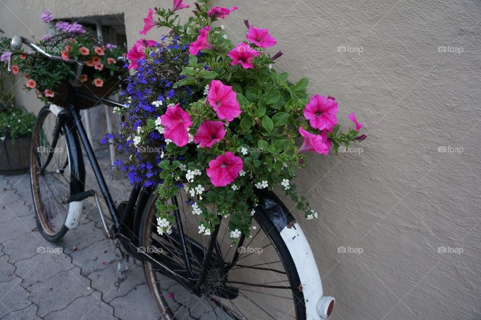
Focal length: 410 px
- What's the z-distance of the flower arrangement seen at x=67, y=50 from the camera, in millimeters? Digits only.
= 1664
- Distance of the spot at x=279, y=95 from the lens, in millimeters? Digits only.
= 1109
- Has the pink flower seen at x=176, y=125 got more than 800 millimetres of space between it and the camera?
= Yes
